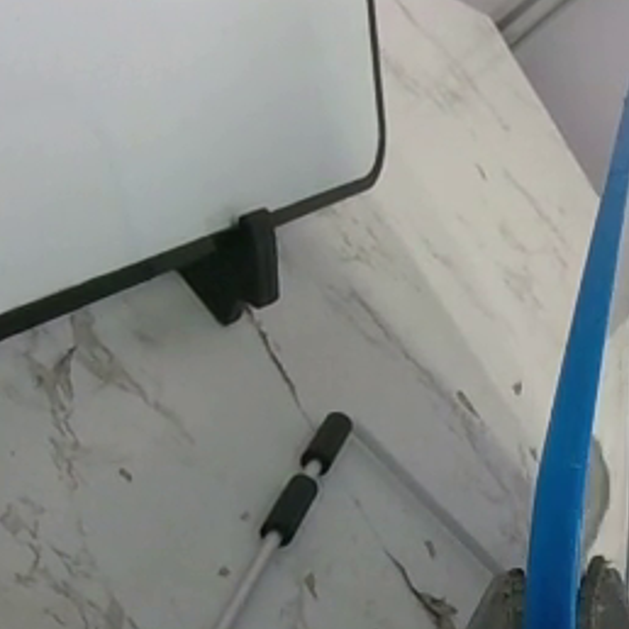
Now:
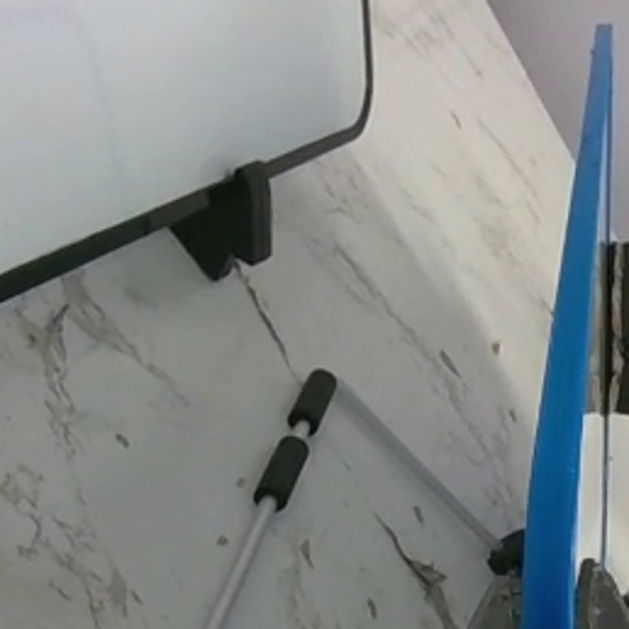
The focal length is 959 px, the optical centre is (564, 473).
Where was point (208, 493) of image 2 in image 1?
[211, 526]
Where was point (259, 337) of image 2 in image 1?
[269, 378]
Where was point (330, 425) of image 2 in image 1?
[342, 464]
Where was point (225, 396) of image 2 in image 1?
[232, 433]
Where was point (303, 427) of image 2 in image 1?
[314, 467]
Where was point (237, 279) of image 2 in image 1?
[249, 323]
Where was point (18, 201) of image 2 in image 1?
[16, 246]
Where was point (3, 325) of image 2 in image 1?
[11, 366]
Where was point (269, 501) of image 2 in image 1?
[274, 535]
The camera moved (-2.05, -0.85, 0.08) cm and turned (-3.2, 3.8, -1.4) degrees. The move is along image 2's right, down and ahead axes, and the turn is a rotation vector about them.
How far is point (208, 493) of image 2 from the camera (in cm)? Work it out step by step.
Match in image 1: (211, 526)
Lens distortion: small
Without the rotation = (211, 526) rotated by (3.2, -3.8, 1.4) degrees = (137, 463)
Disparity in x = 137 - 208 = -71 px
Pixels from centre = 137 - 564 = -427 px
Depth = (focal length * move right - pixels from centre * move ahead) / disparity = (959 * (-2.05) - (-427) * 0.08) / (-71) = (-1965.95 - (-34.16)) / (-71) = -1931.79 / (-71) = 27.2 cm
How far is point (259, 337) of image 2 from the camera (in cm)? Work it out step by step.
Match in image 1: (269, 378)
Lens distortion: small
Without the rotation = (269, 378) rotated by (3.2, -3.8, 1.4) degrees = (198, 312)
Disparity in x = 198 - 259 = -61 px
Pixels from centre = 198 - 564 = -366 px
Depth = (focal length * move right - pixels from centre * move ahead) / disparity = (959 * (-2.05) - (-366) * 0.08) / (-61) = (-1965.95 - (-29.28)) / (-61) = -1936.67 / (-61) = 31.7 cm
